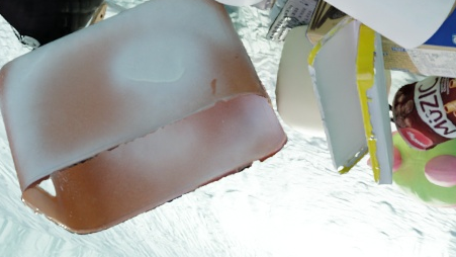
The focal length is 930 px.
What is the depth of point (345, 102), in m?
0.847
